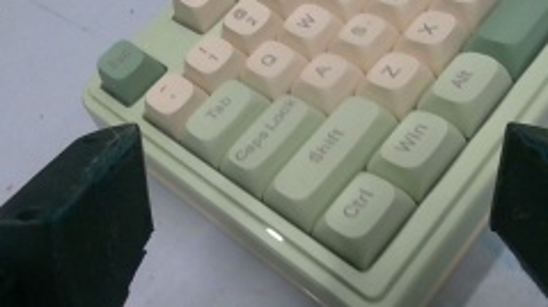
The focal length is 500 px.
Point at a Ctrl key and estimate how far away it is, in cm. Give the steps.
Pixel: (363, 214)
Endpoints: (337, 250), (390, 184)
Size in the image = sqrt((390 - 337)^2 + (250 - 184)^2) = 85 px
Real size ≈ 2.1 cm
Distance from the camera = focal length * real size / size in the image = 500 * 2.1 / 85 = 12.4 cm
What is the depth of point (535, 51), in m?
0.142
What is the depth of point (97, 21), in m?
0.262
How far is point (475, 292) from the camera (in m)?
0.135
